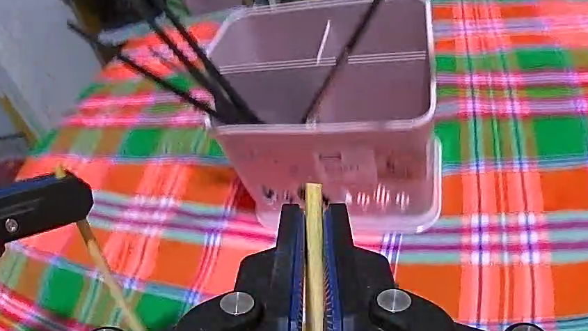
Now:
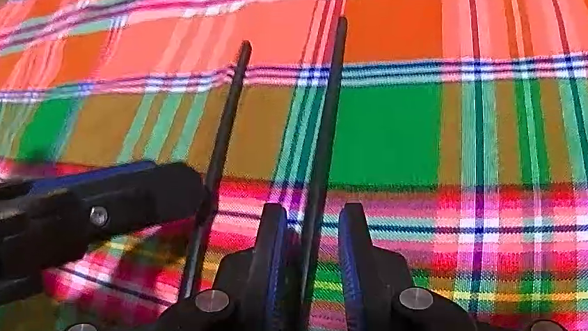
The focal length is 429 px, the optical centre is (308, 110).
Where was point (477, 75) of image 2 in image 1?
out of view
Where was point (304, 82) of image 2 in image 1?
hidden
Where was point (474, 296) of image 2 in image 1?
out of view
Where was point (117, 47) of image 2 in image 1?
[216, 264]
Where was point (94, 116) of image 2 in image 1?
hidden
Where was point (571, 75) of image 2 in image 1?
out of view
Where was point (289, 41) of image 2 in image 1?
hidden
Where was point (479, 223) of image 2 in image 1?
out of view
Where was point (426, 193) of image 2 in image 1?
out of view
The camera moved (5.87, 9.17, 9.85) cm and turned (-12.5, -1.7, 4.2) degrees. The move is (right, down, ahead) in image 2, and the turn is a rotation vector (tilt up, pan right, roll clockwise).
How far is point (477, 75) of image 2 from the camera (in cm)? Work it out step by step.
In image 1: out of view, so can't triangulate
Depth ≈ 14.8 cm
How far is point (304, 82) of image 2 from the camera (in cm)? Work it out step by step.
In image 1: hidden, so can't triangulate
Depth ≈ 17.4 cm
